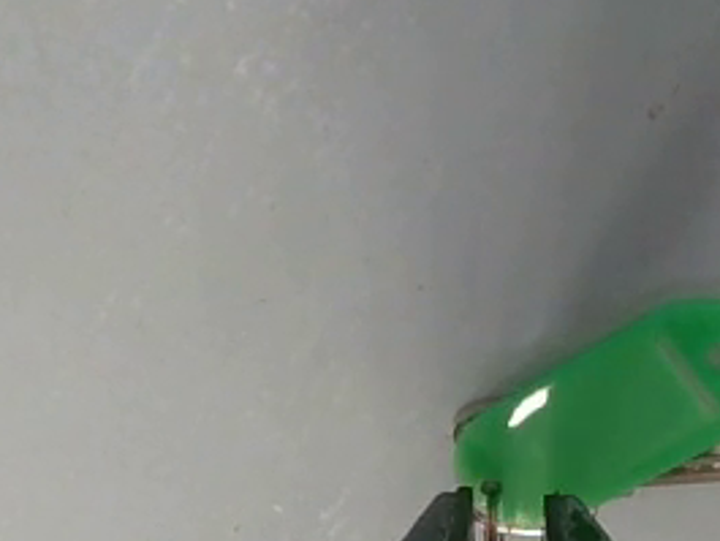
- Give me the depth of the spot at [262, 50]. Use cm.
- Approximately 13.3 centimetres.
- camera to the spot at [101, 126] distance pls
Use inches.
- Its depth is about 5.6 inches.
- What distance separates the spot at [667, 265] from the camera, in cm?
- About 13.7 centimetres.
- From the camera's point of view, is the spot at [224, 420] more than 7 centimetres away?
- Yes.
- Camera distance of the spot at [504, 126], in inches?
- Roughly 5.2 inches.
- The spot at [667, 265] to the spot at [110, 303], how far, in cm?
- I'd say 7.8 centimetres.
